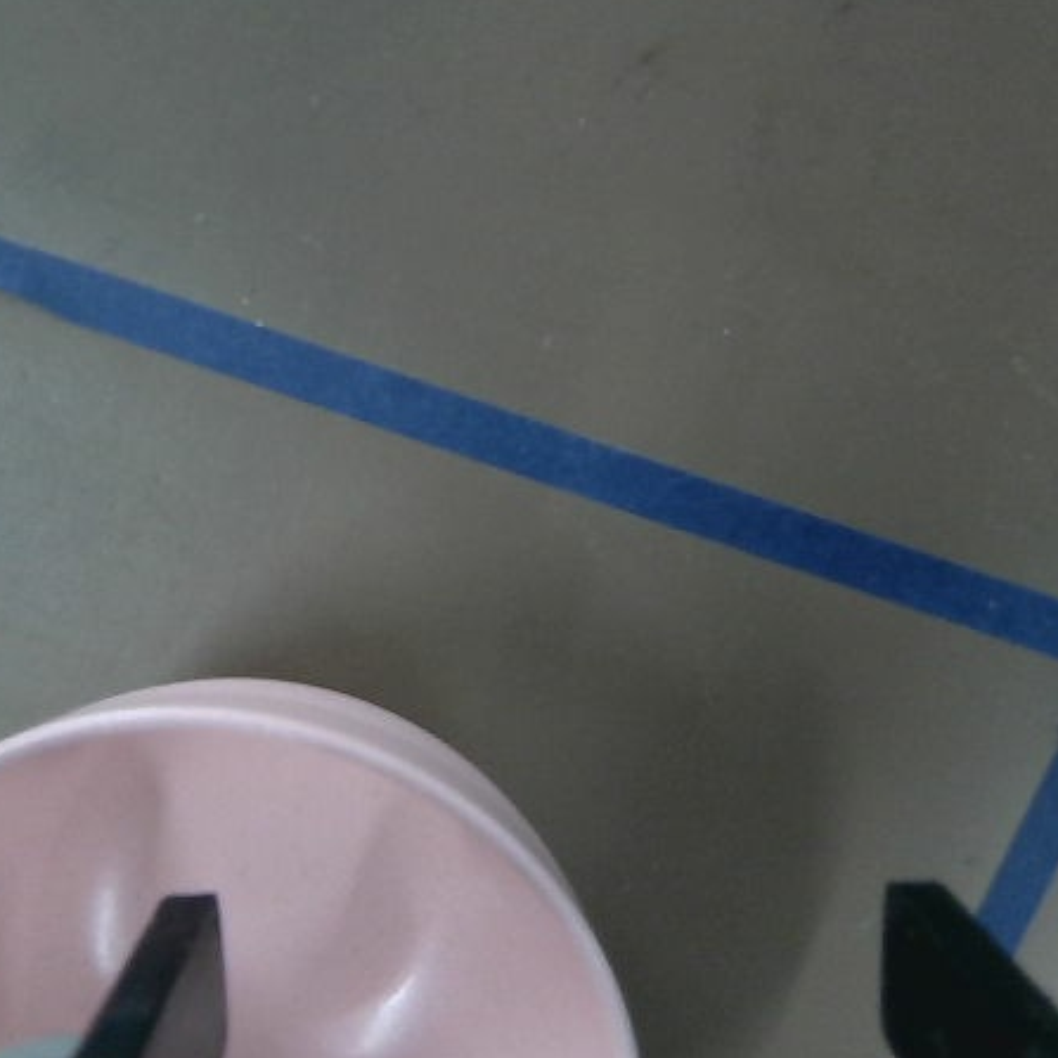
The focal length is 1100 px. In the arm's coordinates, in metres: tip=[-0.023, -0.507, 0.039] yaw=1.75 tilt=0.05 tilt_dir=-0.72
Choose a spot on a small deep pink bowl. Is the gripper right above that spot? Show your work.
Small deep pink bowl: at (408, 940)
Going straight down, the gripper lands at: (545, 915)
Gap right in the picture ≈ -0.024 m
Gap up in the picture ≈ -0.023 m
Picture right, in the arm's axes = (cos(yaw), sin(yaw)) = (cos(1.75), sin(1.75)) = (-0.178, 0.984)
Picture up, in the arm's axes = (-sin(yaw), cos(yaw)) = (-0.984, -0.178)
Move = gap right × picture right + gap up × picture up = -0.024 × (-0.178, 0.984) + (-0.023) × (-0.984, -0.178) = (0.027, -0.020) m
New position = tip + move = (-0.023, -0.507) + (0.027, -0.020) = (0.004, -0.527) m
Distance to move = √(0.027² + (-0.020)²) = 0.034 m
Lined up (within 0.02 m)? 0.034 ≥ 0.02, so no
